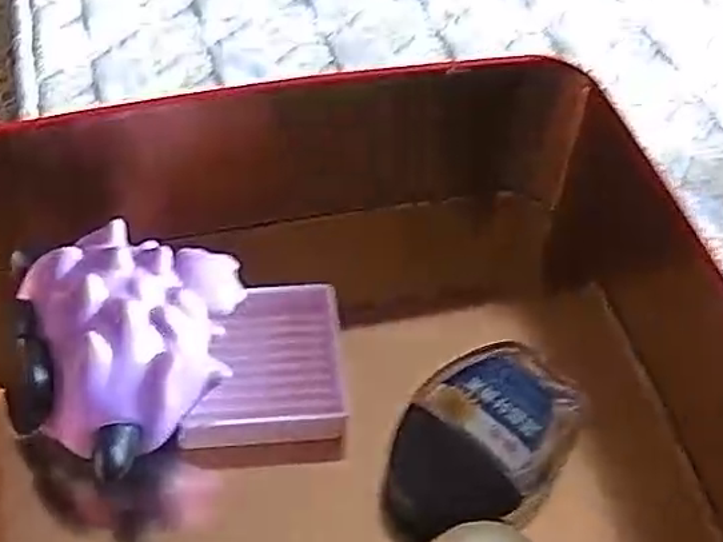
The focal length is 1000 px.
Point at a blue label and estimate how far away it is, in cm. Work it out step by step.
Position in the image: (487, 433)
Edge pixels: (401, 414), (549, 491)
Size in the image = sqrt((549 - 401)^2 + (491 - 414)^2) = 167 px
True size: about 4.0 cm
Depth = focal length * true size / size in the image = 1000 * 4.0 / 167 = 24.0 cm
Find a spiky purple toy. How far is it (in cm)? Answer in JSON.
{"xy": [134, 346], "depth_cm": 21.4}
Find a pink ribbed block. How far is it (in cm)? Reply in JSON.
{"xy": [280, 373], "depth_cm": 24.9}
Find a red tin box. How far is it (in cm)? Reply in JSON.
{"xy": [600, 159], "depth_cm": 25.8}
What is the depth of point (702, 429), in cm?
23.6
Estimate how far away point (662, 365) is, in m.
0.252
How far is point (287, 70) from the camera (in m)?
0.349
